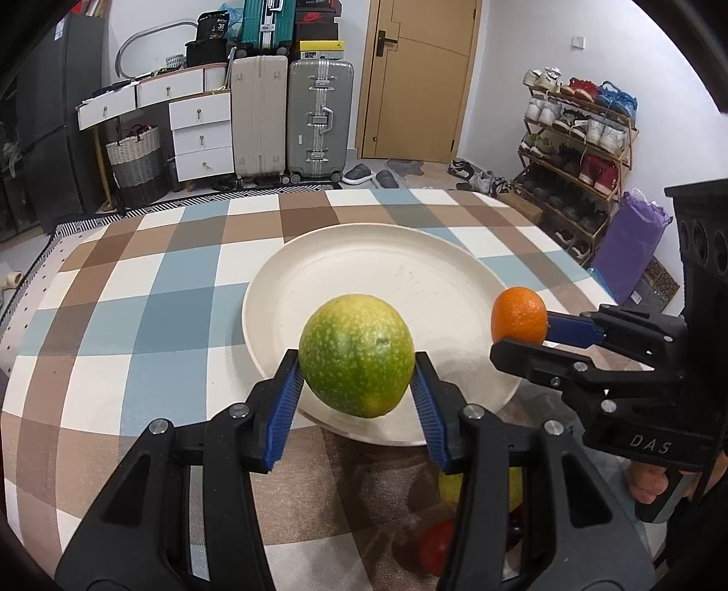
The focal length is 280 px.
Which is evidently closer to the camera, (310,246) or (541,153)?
(310,246)

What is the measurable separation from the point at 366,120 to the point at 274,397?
2180 mm

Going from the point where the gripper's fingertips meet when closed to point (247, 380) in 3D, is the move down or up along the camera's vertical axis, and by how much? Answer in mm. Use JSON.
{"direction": "down", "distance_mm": 25}

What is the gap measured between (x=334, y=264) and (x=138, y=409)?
192 millimetres

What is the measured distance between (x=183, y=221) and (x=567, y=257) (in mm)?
525

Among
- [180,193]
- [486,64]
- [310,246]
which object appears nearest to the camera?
[310,246]

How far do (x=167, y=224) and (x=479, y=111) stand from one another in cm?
243.2

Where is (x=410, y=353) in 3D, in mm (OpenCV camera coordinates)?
(21, 27, 106)

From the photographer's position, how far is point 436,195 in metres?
0.410

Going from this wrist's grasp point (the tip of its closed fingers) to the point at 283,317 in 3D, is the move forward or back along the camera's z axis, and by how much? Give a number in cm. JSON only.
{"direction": "forward", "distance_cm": 6.2}

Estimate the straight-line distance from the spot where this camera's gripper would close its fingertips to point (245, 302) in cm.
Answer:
8.2

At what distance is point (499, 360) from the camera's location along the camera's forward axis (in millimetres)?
126

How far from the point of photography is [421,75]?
5.459ft

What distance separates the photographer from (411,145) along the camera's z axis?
2078 millimetres

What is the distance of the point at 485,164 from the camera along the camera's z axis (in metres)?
1.950

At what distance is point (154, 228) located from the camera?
277mm

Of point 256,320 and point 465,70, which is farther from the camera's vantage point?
point 465,70

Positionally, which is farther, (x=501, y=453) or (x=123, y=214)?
(x=123, y=214)

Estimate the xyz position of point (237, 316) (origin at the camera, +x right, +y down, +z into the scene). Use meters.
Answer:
(-0.089, 0.023, 0.195)

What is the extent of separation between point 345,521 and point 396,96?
2.289 m

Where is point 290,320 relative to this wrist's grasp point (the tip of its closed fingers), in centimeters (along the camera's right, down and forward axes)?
(-4.6, -1.0, 6.2)

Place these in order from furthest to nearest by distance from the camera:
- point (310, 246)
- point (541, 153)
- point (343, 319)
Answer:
1. point (541, 153)
2. point (310, 246)
3. point (343, 319)

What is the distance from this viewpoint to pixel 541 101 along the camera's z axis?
1.034 m

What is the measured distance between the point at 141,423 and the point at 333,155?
1.581 metres

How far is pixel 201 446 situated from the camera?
64 millimetres

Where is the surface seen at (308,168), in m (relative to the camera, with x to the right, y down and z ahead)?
(-0.270, -0.662, 1.483)

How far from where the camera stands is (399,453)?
0.436 ft
